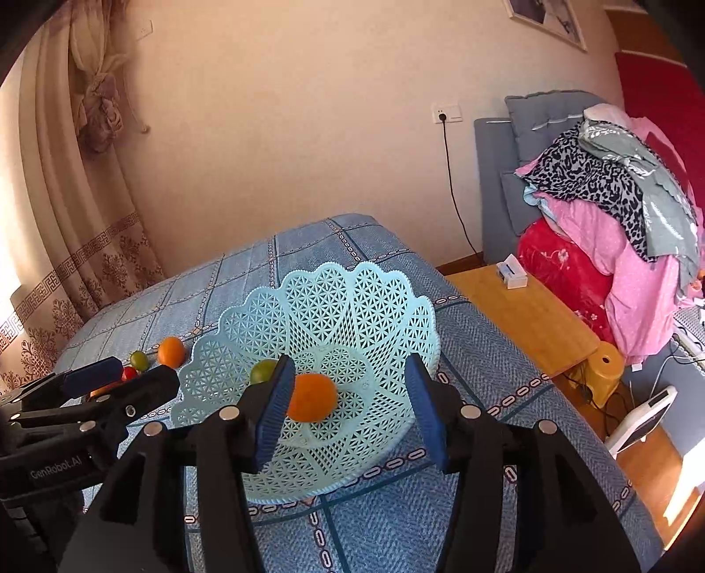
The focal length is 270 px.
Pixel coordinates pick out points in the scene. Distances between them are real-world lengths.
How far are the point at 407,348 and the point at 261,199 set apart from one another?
110.3 centimetres

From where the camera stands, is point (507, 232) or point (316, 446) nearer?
point (316, 446)

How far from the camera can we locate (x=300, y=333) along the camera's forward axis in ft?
0.880

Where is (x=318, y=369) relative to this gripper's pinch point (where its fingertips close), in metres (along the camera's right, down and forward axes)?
(-0.029, 0.032, 0.102)

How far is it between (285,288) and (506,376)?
0.733 ft

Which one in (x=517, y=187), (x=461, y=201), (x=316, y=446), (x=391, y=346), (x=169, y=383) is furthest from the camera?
(x=461, y=201)

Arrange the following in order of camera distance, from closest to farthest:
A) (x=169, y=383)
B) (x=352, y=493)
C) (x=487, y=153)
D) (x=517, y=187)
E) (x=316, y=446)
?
1. (x=169, y=383)
2. (x=352, y=493)
3. (x=316, y=446)
4. (x=517, y=187)
5. (x=487, y=153)

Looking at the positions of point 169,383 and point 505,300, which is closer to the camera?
point 169,383

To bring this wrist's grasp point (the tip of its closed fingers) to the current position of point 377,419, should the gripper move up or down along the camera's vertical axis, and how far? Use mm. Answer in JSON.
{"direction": "down", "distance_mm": 51}

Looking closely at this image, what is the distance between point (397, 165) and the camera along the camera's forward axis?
3.846 feet

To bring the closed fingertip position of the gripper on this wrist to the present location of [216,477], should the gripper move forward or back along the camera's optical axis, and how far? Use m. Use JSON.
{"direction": "back", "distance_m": 0.081}

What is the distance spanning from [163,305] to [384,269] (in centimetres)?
41.5

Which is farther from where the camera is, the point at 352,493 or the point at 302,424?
the point at 302,424

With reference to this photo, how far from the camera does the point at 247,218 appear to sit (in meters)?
1.128

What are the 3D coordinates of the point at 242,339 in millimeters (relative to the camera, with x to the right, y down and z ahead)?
(-108, 48, 256)

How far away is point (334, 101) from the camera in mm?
963

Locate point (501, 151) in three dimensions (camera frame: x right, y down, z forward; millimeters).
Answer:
(792, -731, 1122)

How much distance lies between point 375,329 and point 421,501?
0.479 feet

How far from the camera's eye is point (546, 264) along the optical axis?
982 mm

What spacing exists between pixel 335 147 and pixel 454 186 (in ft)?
2.151

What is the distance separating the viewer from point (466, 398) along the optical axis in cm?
18.0

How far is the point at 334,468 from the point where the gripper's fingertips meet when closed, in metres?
0.072

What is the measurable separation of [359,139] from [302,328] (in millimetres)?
1080

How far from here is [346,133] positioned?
1.050 m

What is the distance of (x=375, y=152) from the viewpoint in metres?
1.121

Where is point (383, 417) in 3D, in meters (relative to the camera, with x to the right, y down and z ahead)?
(0.022, 0.084, 0.167)

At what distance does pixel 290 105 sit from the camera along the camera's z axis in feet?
3.048
